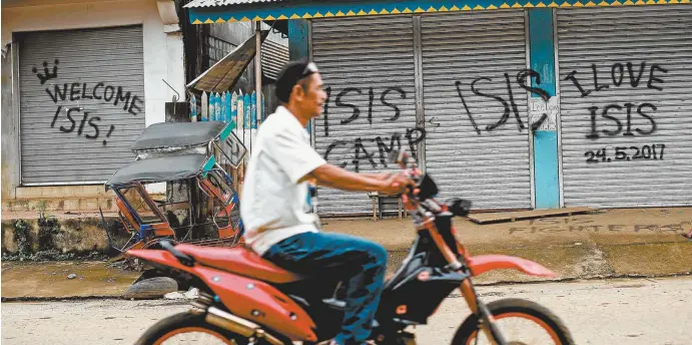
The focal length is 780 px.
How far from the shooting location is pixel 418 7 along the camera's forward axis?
30.7 feet

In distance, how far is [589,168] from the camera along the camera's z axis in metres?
10.6

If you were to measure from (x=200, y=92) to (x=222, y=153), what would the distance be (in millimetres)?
1606

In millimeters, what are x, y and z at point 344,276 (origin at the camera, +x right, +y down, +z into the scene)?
(-5, 472, 3570)

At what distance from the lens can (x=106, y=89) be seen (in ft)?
37.8

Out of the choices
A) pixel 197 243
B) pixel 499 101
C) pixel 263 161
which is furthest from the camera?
pixel 499 101

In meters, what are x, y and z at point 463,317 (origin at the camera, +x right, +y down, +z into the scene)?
(0.92, 1.13, 6.13)

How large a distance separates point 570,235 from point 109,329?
17.2 ft

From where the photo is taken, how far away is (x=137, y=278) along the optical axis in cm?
855

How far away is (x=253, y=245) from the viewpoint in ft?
11.9

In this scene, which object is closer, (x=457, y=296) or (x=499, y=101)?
(x=457, y=296)

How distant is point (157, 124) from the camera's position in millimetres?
9500

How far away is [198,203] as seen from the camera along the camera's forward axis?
10258 mm

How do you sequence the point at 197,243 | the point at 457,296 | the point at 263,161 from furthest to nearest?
the point at 197,243 → the point at 457,296 → the point at 263,161

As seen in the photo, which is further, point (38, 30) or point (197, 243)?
point (38, 30)

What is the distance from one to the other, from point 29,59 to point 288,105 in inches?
363

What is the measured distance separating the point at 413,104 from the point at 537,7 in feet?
6.88

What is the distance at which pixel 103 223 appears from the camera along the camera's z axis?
30.1 ft

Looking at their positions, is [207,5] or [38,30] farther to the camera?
[38,30]

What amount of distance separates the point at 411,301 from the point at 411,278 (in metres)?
0.11

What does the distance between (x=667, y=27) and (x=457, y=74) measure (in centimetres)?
284

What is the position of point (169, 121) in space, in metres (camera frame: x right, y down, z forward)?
(-2.28, -0.66, 10.16)

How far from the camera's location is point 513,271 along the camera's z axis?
7.94 m
